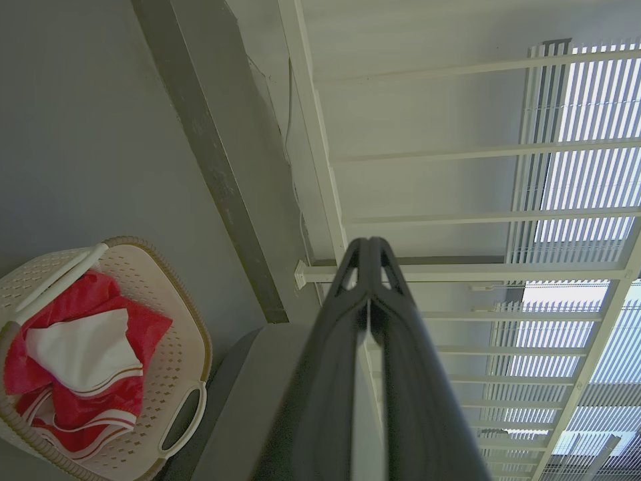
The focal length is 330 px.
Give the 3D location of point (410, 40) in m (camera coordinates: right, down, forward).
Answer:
(0.227, -0.508, 0.785)

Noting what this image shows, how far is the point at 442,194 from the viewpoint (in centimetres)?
102.7

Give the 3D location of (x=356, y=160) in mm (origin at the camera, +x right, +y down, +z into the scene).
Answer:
(93, -205, 824)

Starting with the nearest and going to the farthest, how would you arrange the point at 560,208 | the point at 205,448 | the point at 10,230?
1. the point at 10,230
2. the point at 205,448
3. the point at 560,208

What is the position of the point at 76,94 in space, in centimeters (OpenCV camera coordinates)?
(-35.9, -21.5, 49.7)

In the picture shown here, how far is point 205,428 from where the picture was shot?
2.080 ft

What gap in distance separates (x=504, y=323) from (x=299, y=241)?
0.783m

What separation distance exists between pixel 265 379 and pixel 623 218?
1.057 metres

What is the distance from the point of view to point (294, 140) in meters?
1.033

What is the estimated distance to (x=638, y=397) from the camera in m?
1.295

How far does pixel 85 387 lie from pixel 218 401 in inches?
11.62

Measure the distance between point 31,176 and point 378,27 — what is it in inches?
29.56

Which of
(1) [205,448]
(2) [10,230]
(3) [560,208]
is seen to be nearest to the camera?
(2) [10,230]

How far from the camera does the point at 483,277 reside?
0.967m

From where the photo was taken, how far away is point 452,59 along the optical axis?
801 millimetres

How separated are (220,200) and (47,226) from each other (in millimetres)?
376

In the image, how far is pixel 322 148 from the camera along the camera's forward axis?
2.673 feet

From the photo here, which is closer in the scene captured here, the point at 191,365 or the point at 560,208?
the point at 191,365

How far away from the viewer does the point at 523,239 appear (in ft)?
3.139

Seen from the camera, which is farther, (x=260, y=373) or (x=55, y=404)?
(x=260, y=373)

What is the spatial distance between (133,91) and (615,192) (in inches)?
45.26

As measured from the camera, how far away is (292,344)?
73.9cm

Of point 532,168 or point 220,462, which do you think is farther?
point 532,168
